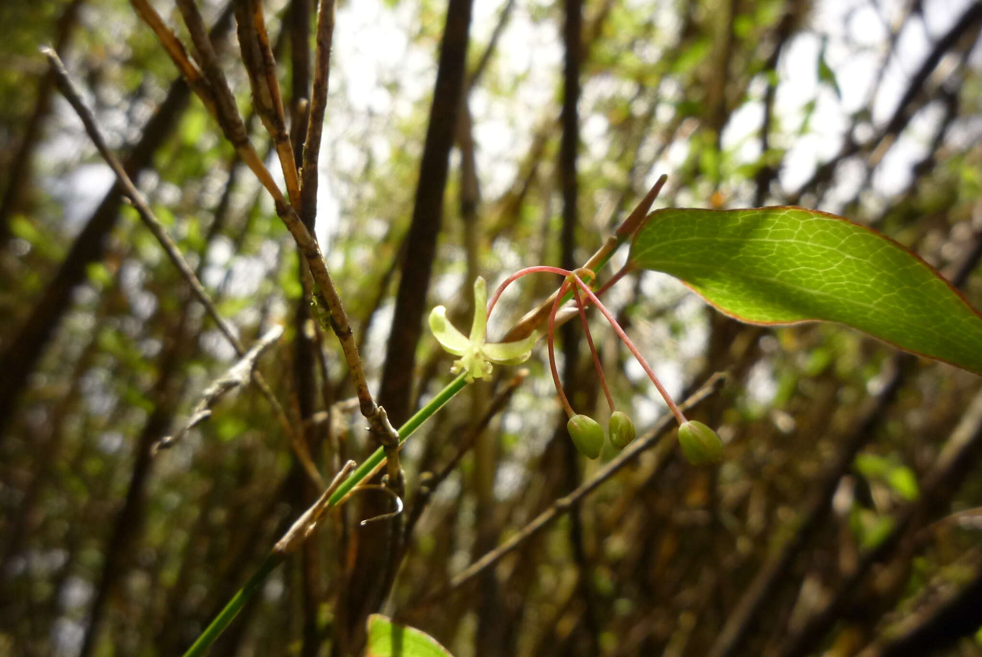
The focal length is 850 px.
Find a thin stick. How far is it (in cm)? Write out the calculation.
Location: (168, 244)
Endpoints: (41, 50), (318, 480)
Apparent size = sqrt((318 - 41)^2 + (480 - 50)^2) = 511 px
Actual size ≈ 8.3 cm
Depth = focal length * actual size / apparent size = 850 * 8.3 / 511 = 13.8 cm
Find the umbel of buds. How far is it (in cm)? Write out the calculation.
Location: (521, 350)
Endpoints: (437, 306), (720, 456)
Apparent size = sqrt((720 - 437)^2 + (456 - 306)^2) = 320 px
Actual size ≈ 4.3 cm
Depth = focal length * actual size / apparent size = 850 * 4.3 / 320 = 11.4 cm
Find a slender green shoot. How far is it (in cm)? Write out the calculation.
Location: (333, 502)
Endpoints: (184, 655), (464, 372)
Apparent size = sqrt((464 - 184)^2 + (655 - 372)^2) = 398 px
Actual size ≈ 5.3 cm
Depth = focal length * actual size / apparent size = 850 * 5.3 / 398 = 11.3 cm
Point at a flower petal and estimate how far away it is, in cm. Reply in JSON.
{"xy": [479, 312], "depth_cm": 10.7}
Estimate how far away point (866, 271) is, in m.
0.12
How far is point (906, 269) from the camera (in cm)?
11.4
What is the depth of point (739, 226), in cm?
11.9
